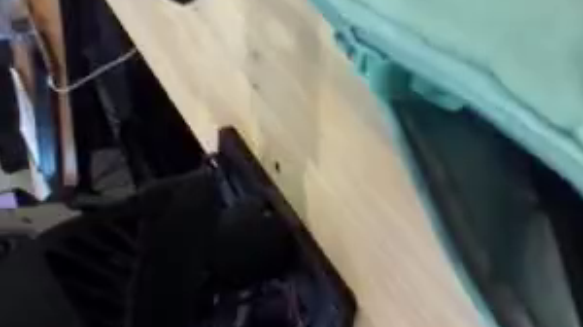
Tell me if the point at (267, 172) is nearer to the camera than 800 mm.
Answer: Yep.
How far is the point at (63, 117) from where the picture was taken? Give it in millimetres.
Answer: 1645 mm.
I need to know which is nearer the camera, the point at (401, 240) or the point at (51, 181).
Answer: The point at (401, 240).
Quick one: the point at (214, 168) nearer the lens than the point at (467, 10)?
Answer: Nope.
